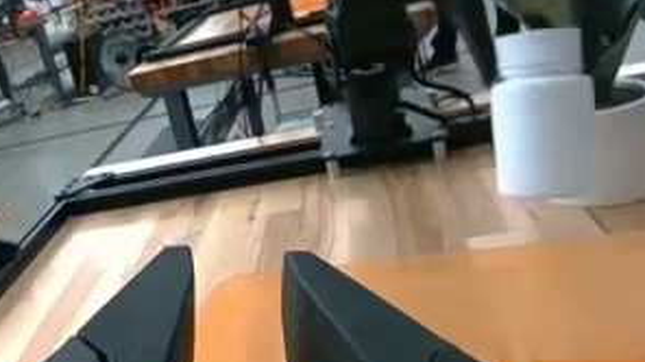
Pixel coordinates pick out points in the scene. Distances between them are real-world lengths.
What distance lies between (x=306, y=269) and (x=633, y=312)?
0.34m

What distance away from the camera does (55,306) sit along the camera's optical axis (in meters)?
0.58

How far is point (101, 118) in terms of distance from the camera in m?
4.68

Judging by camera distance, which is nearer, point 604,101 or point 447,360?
point 447,360

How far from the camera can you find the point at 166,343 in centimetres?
7.4

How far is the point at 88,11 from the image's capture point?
14.953 feet

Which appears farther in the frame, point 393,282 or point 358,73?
point 358,73

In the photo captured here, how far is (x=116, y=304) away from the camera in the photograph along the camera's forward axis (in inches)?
3.21

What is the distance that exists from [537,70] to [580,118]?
1.94 inches

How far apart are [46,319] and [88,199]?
0.25 metres

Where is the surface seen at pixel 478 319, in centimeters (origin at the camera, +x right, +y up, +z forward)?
(8.3, -7.6, 41.5)

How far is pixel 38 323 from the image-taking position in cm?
55.9

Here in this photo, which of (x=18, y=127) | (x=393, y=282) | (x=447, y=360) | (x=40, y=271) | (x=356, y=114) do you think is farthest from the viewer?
(x=18, y=127)

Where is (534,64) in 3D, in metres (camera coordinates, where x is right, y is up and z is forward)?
(0.145, 0.082, 0.531)

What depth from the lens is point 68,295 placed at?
59.8 cm

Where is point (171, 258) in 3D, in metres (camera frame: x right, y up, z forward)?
(-0.022, -0.011, 0.099)

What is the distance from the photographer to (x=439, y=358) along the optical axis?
0.07m

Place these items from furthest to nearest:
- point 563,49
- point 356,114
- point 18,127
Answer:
point 18,127 → point 356,114 → point 563,49

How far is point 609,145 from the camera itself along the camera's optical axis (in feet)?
1.87

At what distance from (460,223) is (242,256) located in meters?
0.18

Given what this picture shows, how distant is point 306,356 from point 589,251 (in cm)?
32.6

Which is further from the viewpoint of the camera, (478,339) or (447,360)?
(478,339)

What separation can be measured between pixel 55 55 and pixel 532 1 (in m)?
4.80
